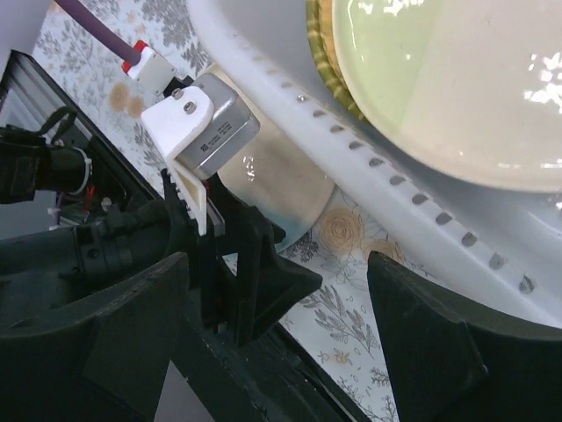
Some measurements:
(1) Depth of the spot at pixel (476, 255) from the viewer? Round it. Say it as you would aloud.
Solution: Five inches
(2) depth check: the spot at pixel (194, 92) vs the spot at pixel (422, 200), which is farther
Solution: The spot at pixel (194, 92)
(3) Report the depth value at the spot at pixel (124, 87). Round it. Say it as you would aloud.
Solution: Eighteen inches
(4) How far off is the spot at pixel (503, 49) from whoever took this picture? Round it. Say it as you would aloud.
Solution: Six inches
